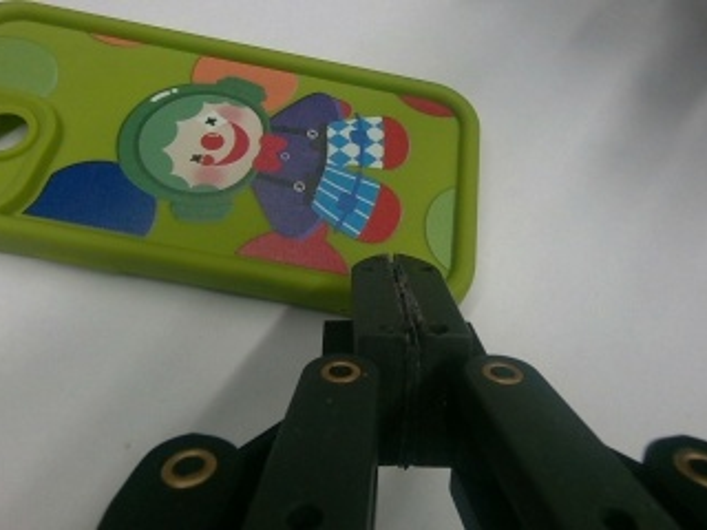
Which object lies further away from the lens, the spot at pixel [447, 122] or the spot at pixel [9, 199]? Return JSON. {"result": "spot at pixel [447, 122]"}
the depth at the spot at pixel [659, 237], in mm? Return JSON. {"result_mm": 147}
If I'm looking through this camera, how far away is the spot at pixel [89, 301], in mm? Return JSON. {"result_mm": 116}
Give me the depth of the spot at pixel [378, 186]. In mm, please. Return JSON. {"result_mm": 128}
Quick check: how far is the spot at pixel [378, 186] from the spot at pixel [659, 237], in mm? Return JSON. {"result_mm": 90}
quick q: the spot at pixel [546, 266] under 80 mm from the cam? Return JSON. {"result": false}
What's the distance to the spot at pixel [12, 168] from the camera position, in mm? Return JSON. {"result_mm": 116}
